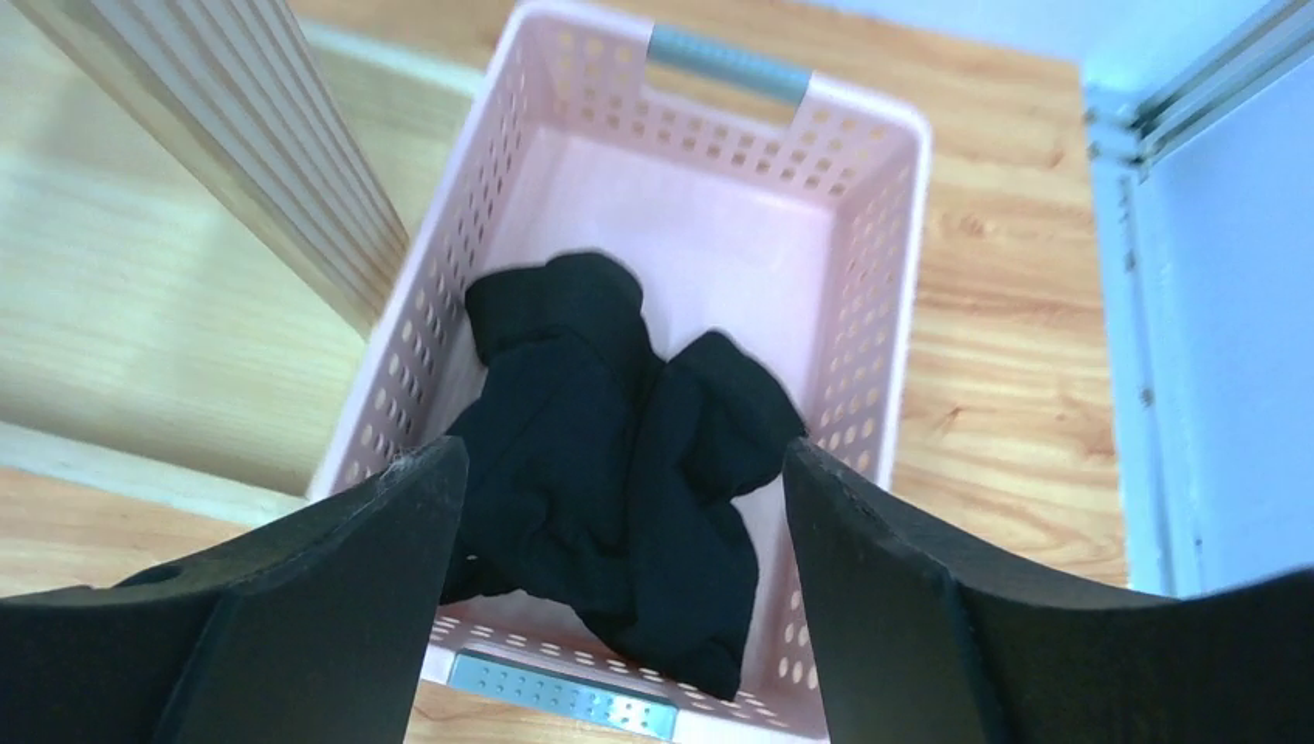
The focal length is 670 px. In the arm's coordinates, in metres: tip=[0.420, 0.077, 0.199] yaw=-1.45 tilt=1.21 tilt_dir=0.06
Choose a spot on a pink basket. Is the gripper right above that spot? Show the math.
Pink basket: pixel (760, 217)
Where the gripper would land: (590, 523)
Error right in the picture ~ 0.096 m
Error up in the picture ~ 0.180 m
Picture right, in the arm's axes = (cos(yaw), sin(yaw)) = (cos(-1.45), sin(-1.45)) = (0.121, -0.993)
Picture up, in the arm's axes = (-sin(yaw), cos(yaw)) = (0.993, 0.121)
Move = error right * picture right + error up * picture up = 0.096 * (0.121, -0.993) + 0.180 * (0.993, 0.121) = (0.190, -0.074) m
Target = tip + move = (0.420, 0.077) + (0.190, -0.074) = (0.610, 0.003) m
Distance to move = sqrt(0.190**2 + (-0.074)**2) = 0.204 m
Lined up (within 0.02 m)? 0.204 >= 0.02, so no
